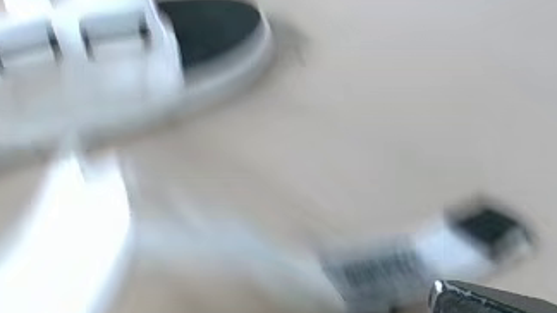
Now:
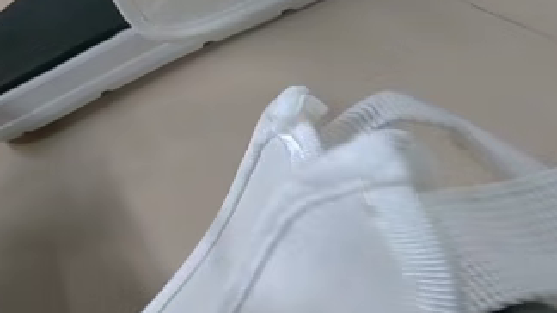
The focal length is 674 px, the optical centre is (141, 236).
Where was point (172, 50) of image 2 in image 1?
[13, 155]
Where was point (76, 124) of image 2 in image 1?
out of view
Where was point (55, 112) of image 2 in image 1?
out of view
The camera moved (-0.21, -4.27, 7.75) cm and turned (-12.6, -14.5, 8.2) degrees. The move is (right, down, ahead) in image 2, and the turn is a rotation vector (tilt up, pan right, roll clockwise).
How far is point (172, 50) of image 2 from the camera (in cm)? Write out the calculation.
Match in image 1: (13, 155)
Lens distortion: small
Corrected for the turn = (13, 155) rotated by (12.6, 14.5, -8.2) degrees = (162, 8)
Parallax in y = 8 - 50 = -42 px
Pixels from centre = 8 - 236 = -228 px
Depth = (focal length * move down - pixels from centre * move ahead) / parallax = (674 * (-4.27) - (-228) * 7.75) / (-42) = (-2877.98 - (-1767)) / (-42) = -1110.98 / (-42) = 26.5 cm
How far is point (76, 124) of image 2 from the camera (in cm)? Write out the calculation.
Match in image 1: out of view, so can't triangulate
Depth ≈ 29.9 cm
